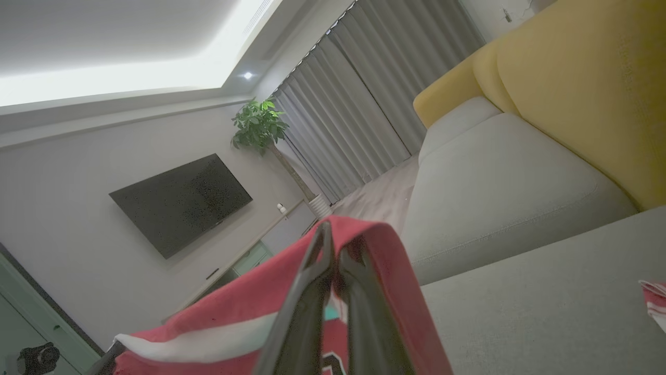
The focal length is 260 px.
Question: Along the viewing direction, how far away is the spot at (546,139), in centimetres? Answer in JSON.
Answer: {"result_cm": 81}

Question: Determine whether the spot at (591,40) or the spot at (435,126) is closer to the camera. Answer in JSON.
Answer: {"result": "spot at (591,40)"}

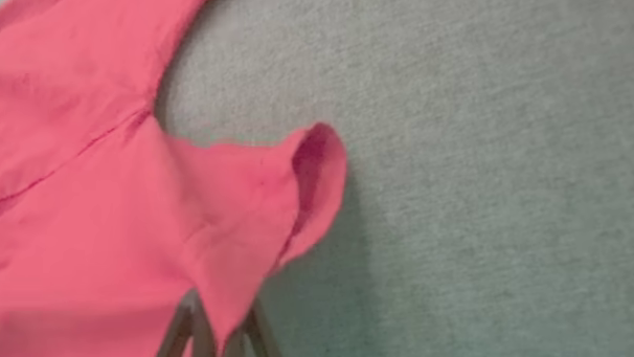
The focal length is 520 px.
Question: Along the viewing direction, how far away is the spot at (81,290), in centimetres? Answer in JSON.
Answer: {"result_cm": 19}

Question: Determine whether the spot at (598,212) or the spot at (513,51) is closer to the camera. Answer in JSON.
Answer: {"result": "spot at (598,212)"}

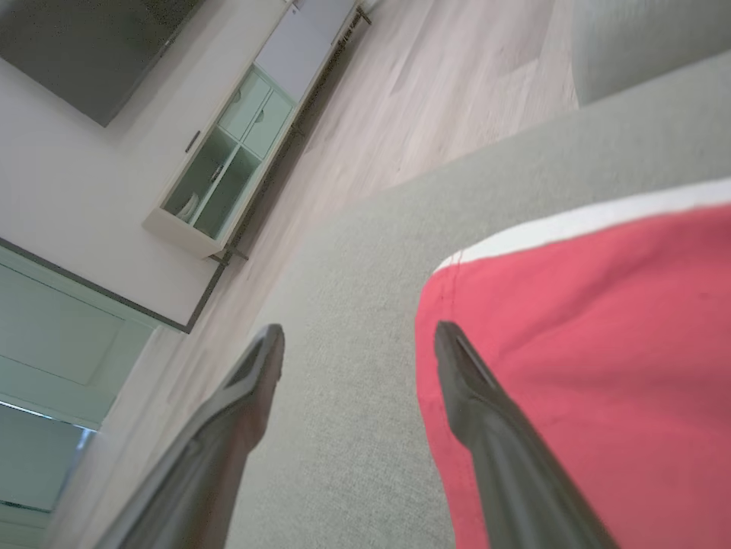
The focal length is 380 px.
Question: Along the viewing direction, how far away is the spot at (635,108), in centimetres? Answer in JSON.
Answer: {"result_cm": 24}

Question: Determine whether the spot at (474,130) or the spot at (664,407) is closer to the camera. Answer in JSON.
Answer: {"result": "spot at (664,407)"}

